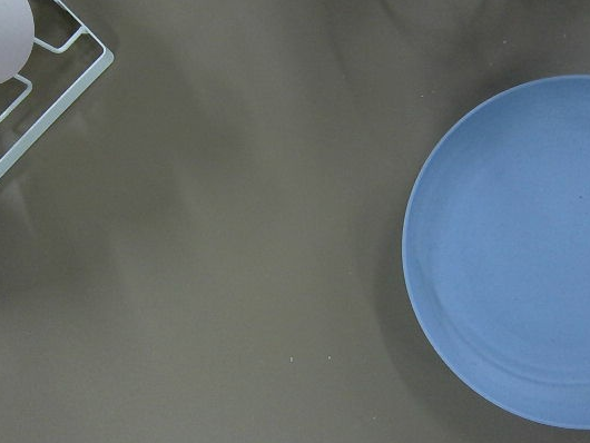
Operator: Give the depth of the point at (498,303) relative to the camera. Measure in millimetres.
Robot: 351 millimetres
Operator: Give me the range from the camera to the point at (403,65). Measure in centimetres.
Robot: 37.0 centimetres
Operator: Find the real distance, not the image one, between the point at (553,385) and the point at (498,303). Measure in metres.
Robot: 0.064 metres
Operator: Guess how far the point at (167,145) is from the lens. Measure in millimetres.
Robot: 380 millimetres
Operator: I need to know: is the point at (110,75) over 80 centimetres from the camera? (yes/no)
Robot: no
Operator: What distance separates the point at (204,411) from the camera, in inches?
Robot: 14.4 inches
